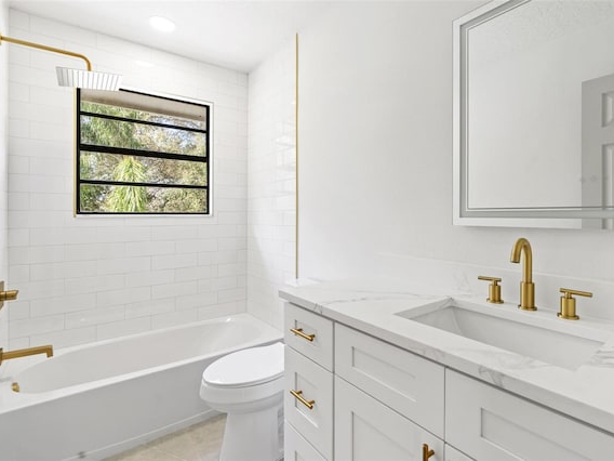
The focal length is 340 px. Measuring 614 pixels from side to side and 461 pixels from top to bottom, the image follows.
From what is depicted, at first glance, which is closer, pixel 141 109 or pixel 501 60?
pixel 501 60

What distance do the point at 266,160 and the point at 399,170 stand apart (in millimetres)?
1468

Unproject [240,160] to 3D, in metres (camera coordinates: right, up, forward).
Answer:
(-0.59, 0.62, 3.09)

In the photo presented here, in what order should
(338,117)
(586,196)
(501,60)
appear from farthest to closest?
(338,117) > (501,60) > (586,196)

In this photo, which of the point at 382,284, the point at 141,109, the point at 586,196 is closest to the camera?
the point at 586,196

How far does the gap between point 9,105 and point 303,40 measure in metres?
1.90

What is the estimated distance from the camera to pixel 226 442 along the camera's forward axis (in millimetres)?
1736

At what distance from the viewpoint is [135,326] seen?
267 cm

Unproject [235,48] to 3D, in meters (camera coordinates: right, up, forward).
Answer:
(-0.54, 1.38, 2.64)

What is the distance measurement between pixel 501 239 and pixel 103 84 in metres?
1.95

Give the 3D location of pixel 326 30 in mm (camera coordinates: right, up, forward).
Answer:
(126, 1222, 2102)

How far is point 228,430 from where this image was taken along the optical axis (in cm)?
173

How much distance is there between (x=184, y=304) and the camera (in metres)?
2.85

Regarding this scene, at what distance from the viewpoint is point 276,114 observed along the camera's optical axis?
2668 millimetres

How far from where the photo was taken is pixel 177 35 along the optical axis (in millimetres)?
2480

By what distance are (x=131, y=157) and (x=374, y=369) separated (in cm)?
253

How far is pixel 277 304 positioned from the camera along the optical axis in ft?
8.83

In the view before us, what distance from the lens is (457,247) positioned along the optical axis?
53.5 inches

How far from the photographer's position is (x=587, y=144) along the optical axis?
3.21ft

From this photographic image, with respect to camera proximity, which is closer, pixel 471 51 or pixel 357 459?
pixel 357 459

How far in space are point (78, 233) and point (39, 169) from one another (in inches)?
18.4

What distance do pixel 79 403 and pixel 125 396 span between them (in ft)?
0.70

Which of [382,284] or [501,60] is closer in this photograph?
[501,60]
